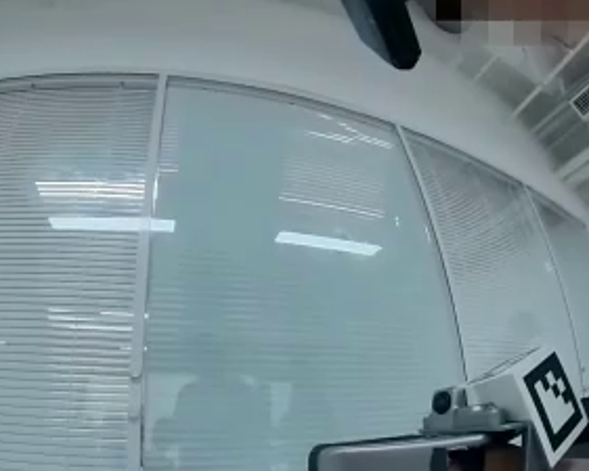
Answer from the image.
Operator: i need the depth for the surface at (38, 241)
Robot: 0.708 meters
Operator: i need the depth for the surface at (84, 166)
Robot: 0.896 meters
Operator: i need the depth for the surface at (422, 340)
Robot: 1.013 meters
Operator: i need the depth for the surface at (57, 294)
Robot: 0.651 meters
Operator: i need the depth for the surface at (307, 65)
Robot: 1.663 meters
Operator: i need the depth for the surface at (382, 216)
Robot: 1.236 meters
Operator: I want to know how far the surface at (376, 281) is from the camera.
Robot: 1.055 meters
Operator: How much is the distance from the surface at (307, 65) to the surface at (84, 166)?
Robot: 1.215 meters
